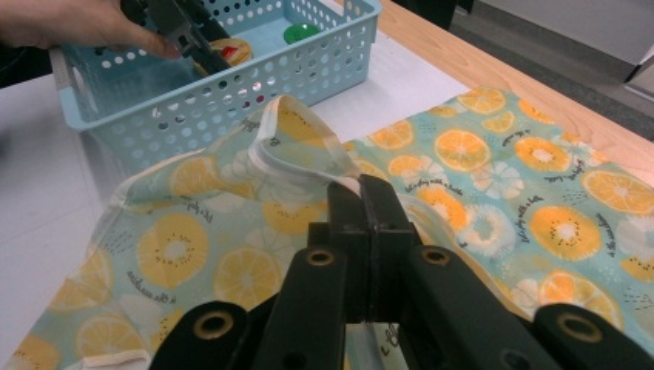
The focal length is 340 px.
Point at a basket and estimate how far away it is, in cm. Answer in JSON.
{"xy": [134, 80], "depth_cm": 41.0}
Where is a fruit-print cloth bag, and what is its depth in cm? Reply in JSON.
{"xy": [546, 210], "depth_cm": 26.6}
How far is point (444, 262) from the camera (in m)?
0.07
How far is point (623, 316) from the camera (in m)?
0.22
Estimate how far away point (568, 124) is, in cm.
35.4
